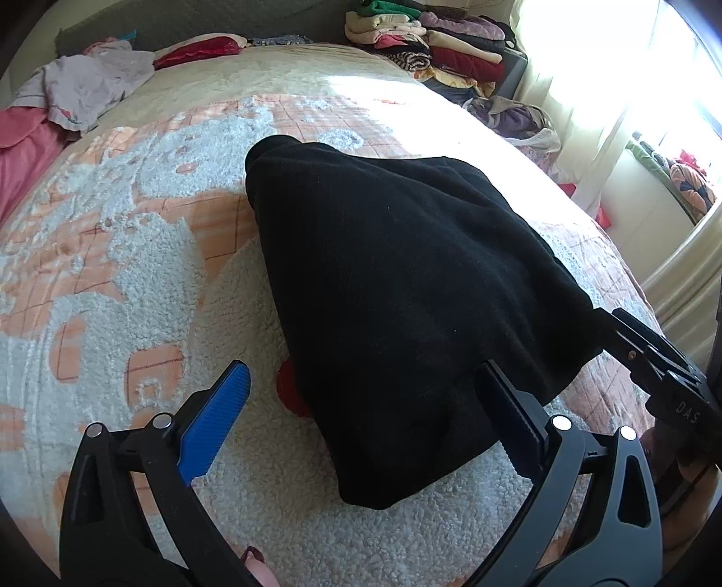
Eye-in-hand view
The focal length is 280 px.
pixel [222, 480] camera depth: 4 inches
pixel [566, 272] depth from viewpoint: 6 inches
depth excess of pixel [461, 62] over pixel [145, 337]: 38 inches
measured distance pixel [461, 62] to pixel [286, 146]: 63 inches
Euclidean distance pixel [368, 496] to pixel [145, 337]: 6 inches
